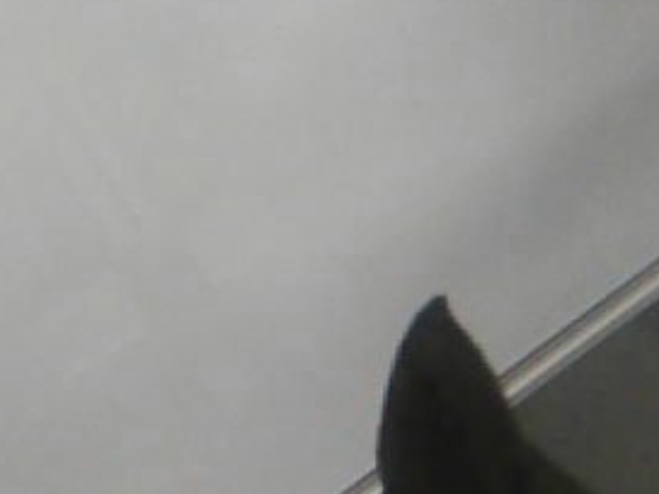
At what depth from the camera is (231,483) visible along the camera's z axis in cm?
43.4

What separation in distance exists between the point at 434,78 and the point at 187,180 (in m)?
0.10

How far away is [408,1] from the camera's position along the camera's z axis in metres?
0.41

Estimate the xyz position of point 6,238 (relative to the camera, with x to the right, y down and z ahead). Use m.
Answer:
(-0.097, -0.002, 0.351)

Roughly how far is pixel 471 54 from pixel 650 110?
0.10 metres

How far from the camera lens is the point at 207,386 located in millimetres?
414

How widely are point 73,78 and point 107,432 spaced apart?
4.81 inches

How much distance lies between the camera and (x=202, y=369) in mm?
410

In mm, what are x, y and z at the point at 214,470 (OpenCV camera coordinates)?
(-41, 80, 428)

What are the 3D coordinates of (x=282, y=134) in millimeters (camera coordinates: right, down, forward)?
(-16, -38, 399)

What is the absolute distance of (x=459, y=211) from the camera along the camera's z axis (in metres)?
0.46

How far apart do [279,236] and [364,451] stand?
0.344 feet

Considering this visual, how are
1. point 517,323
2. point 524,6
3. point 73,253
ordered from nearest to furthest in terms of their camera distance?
point 73,253 → point 524,6 → point 517,323

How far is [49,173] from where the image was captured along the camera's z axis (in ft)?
1.16

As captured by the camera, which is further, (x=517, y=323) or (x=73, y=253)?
(x=517, y=323)

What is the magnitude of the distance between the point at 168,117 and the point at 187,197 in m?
0.03

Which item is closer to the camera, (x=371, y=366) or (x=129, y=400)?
(x=129, y=400)

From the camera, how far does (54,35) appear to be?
0.34 meters

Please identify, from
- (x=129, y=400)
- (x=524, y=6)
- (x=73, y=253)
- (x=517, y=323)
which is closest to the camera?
(x=73, y=253)

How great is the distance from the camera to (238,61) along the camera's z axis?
0.38 meters

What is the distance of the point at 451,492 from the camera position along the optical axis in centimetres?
10.4

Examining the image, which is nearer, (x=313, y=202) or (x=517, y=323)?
(x=313, y=202)

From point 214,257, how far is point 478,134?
0.376 feet
